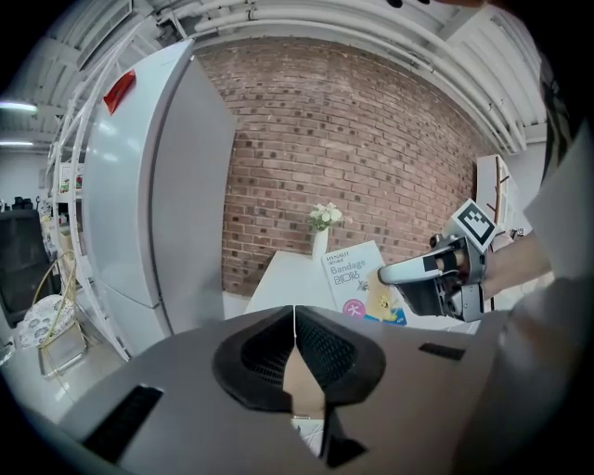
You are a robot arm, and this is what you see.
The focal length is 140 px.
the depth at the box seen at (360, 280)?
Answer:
0.179 meters
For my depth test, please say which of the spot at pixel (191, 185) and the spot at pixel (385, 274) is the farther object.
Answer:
The spot at pixel (191, 185)
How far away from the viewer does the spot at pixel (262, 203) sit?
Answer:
0.831 meters
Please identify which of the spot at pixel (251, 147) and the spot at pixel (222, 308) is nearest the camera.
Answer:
The spot at pixel (251, 147)
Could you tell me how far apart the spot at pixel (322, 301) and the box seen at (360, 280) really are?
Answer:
0.319 meters
